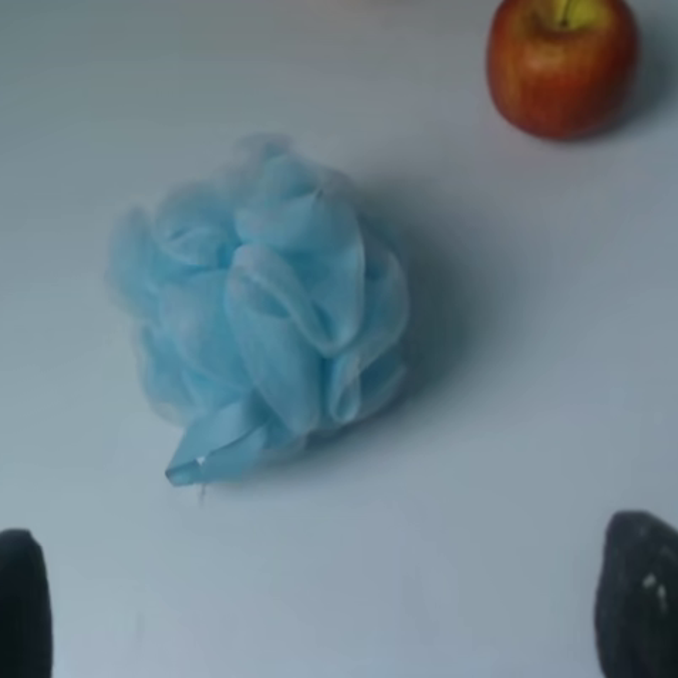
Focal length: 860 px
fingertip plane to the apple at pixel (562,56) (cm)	36.8
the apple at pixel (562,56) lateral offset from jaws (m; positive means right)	+0.142
